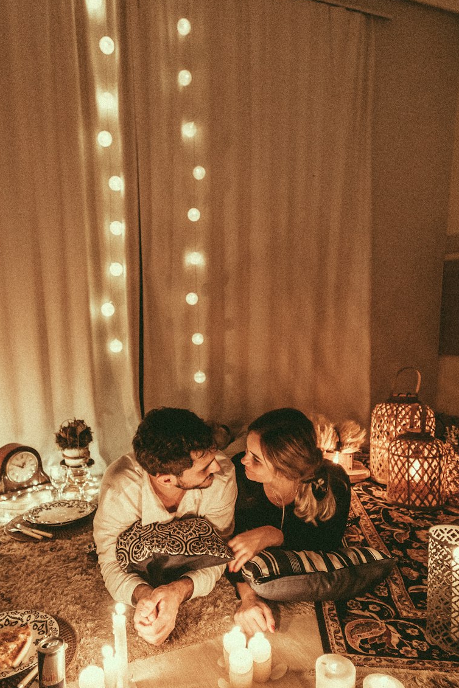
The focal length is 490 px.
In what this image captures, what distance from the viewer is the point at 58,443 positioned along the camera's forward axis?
240 centimetres

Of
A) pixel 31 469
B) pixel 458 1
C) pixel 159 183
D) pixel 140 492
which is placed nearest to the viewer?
pixel 140 492

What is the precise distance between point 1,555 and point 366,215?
2.82 m

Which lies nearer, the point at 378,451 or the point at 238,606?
the point at 238,606

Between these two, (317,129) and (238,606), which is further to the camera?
(317,129)

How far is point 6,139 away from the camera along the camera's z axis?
2.44 m

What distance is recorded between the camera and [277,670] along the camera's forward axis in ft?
3.89

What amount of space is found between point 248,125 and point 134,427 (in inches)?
74.5

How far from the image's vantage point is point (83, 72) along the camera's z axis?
8.54 ft

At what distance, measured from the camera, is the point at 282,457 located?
60.1 inches

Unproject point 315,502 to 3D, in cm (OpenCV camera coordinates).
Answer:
(29, 55, 168)

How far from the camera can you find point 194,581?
1.40m

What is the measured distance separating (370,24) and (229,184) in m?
1.42

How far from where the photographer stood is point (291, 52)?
10.1 ft

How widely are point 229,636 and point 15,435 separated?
1.73 meters

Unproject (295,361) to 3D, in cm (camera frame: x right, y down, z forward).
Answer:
(42, 11, 319)

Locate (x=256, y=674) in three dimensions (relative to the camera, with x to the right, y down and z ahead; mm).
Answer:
(65, 798, 1151)

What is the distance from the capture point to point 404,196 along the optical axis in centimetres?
353

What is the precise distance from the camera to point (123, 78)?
270cm

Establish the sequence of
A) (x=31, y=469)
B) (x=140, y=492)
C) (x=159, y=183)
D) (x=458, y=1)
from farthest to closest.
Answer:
(x=458, y=1)
(x=159, y=183)
(x=31, y=469)
(x=140, y=492)

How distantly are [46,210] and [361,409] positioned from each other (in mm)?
2283

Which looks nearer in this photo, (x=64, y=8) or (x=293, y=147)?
(x=64, y=8)

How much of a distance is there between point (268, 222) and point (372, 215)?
2.71ft
